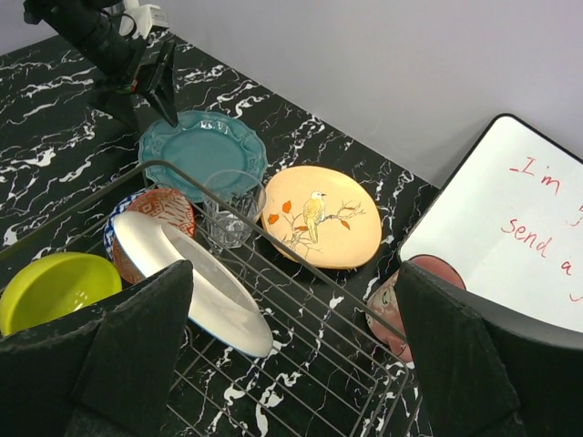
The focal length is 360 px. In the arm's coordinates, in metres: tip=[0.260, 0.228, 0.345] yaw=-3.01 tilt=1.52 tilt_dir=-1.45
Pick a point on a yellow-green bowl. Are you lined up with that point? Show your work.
Yellow-green bowl: at (64, 282)
Spot straight below the gripper: (233, 410)
Offset right in the image: about -0.186 m
Offset up in the image: about 0.094 m
Image right, in the arm's axes = (cos(yaw), sin(yaw)) = (cos(-3.01), sin(-3.01)) = (-0.991, -0.131)
Image up, in the arm's axes = (-sin(yaw), cos(yaw)) = (0.131, -0.991)
Move = offset right * image right + offset up * image up = -0.186 * (-0.991, -0.131) + 0.094 * (0.131, -0.991) = (0.197, -0.069) m
Target = tip + move = (0.260, 0.228) + (0.197, -0.069) = (0.457, 0.159) m
Distance to move = sqrt(0.197^2 + (-0.069)^2) = 0.209 m
Lined up (within 0.02 m)? 0.209 >= 0.02, so no
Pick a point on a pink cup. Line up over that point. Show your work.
Pink cup: at (381, 302)
Spot straight below the gripper: (233, 410)
Offset right in the image: about 0.176 m
Offset up in the image: about 0.122 m
Image right, in the arm's axes = (cos(yaw), sin(yaw)) = (cos(-3.01), sin(-3.01)) = (-0.991, -0.131)
Image up, in the arm's axes = (-sin(yaw), cos(yaw)) = (0.131, -0.991)
Move = offset right * image right + offset up * image up = 0.176 * (-0.991, -0.131) + 0.122 * (0.131, -0.991) = (-0.158, -0.144) m
Target = tip + move = (0.260, 0.228) + (-0.158, -0.144) = (0.102, 0.084) m
Distance to move = sqrt((-0.158)^2 + (-0.144)^2) = 0.214 m
Lined up to begin with (within 0.02 m)? 0.214 >= 0.02, so no
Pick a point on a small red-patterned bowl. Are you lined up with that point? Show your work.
Small red-patterned bowl: at (167, 205)
Spot straight below the gripper: (233, 410)
Offset right in the image: about -0.106 m
Offset up in the image: about 0.204 m
Image right, in the arm's axes = (cos(yaw), sin(yaw)) = (cos(-3.01), sin(-3.01)) = (-0.991, -0.131)
Image up, in the arm's axes = (-sin(yaw), cos(yaw)) = (0.131, -0.991)
Move = offset right * image right + offset up * image up = -0.106 * (-0.991, -0.131) + 0.204 * (0.131, -0.991) = (0.132, -0.188) m
Target = tip + move = (0.260, 0.228) + (0.132, -0.188) = (0.392, 0.040) m
Distance to move = sqrt(0.132^2 + (-0.188)^2) = 0.230 m
Lined up (within 0.02 m)? 0.230 >= 0.02, so no
